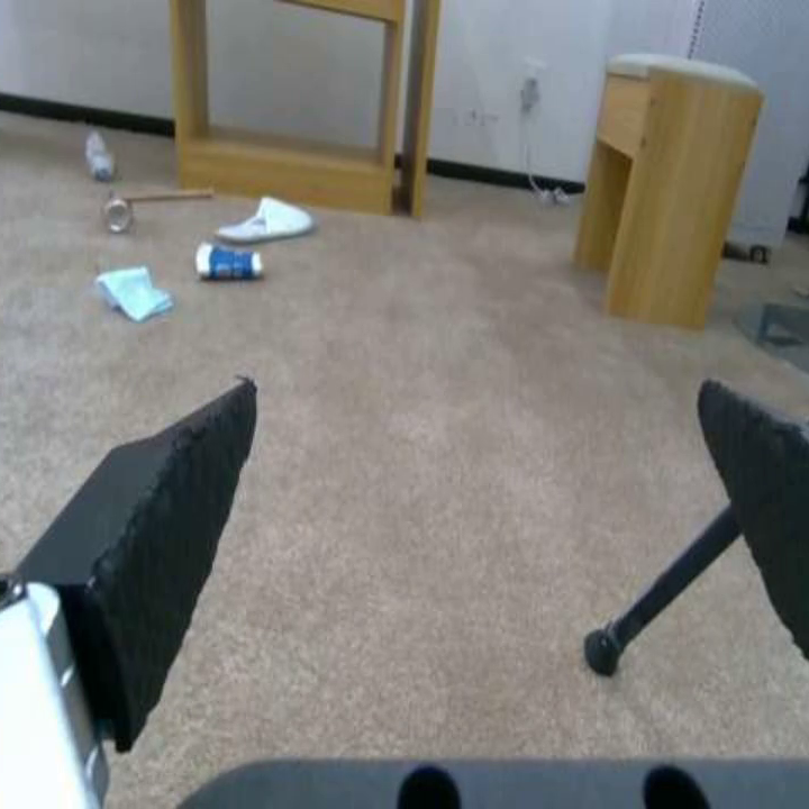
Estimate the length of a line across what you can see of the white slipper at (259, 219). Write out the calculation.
Real span: about 20.0 cm
Edges: (222, 226), (307, 212)
Apparent span = sqrt((307 - 222)^2 + (226 - 212)^2) = 86 px
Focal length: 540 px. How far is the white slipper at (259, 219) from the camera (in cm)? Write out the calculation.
Distance from the camera = focal length * real span / apparent span = 540 * 20.0 / 86 = 125.6 cm
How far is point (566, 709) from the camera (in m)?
0.449
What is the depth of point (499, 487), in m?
0.664
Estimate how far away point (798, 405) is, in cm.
100.0
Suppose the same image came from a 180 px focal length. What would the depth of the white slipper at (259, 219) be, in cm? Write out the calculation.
Distance from the camera = focal length * real span / apparent span = 180 * 20.0 / 86 = 41.9 cm
